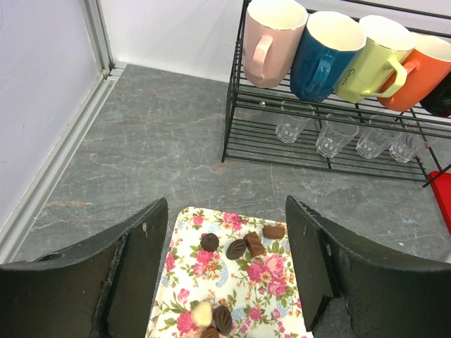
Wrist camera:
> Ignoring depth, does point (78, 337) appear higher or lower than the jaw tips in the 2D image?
lower
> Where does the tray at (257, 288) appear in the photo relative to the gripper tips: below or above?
below
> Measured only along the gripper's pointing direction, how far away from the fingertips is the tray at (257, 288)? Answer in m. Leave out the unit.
0.04
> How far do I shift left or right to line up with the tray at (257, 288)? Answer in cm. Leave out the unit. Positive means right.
4
